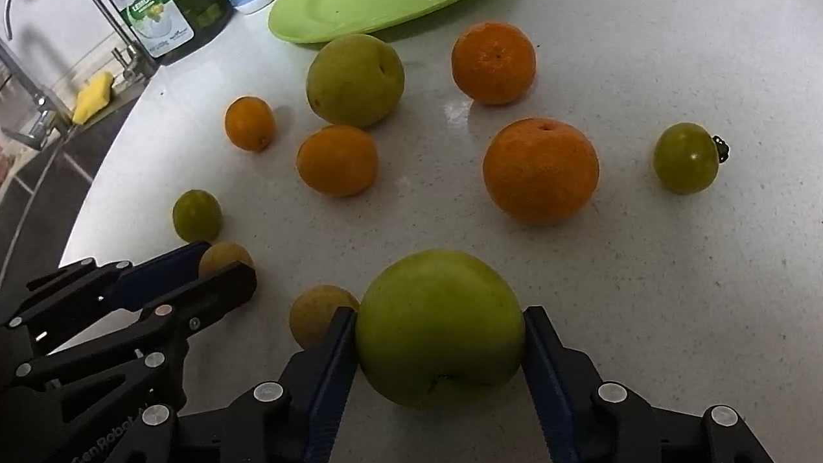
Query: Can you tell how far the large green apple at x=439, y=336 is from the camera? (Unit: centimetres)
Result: approximately 9.6 centimetres
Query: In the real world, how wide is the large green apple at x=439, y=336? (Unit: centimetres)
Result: approximately 4.6 centimetres
